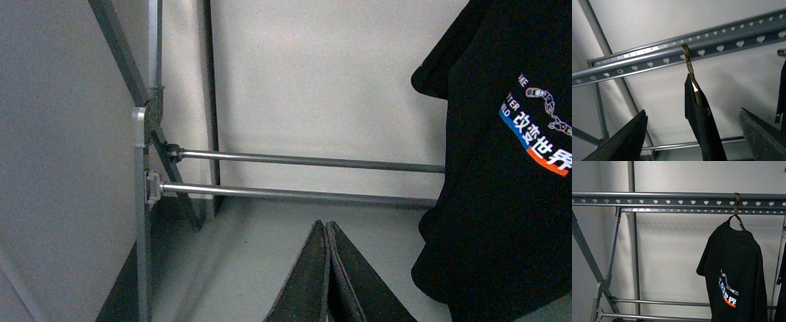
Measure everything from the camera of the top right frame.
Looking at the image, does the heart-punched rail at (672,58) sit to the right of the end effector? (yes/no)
No.

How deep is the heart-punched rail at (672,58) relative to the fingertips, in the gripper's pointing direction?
About 0.266 m.

